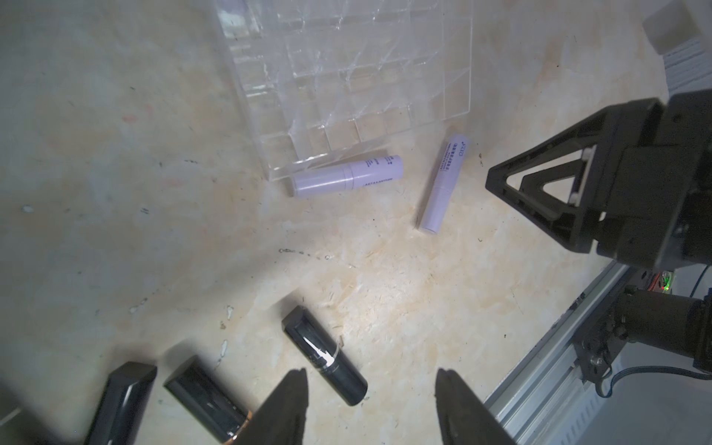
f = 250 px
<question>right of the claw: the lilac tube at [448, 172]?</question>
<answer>yes</answer>
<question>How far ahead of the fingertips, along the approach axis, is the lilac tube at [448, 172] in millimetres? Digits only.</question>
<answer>138</answer>
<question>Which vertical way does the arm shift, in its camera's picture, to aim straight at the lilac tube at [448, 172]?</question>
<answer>up</answer>
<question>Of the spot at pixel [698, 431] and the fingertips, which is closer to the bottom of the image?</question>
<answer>the spot at pixel [698, 431]</answer>
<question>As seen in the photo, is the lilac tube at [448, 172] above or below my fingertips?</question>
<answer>above</answer>
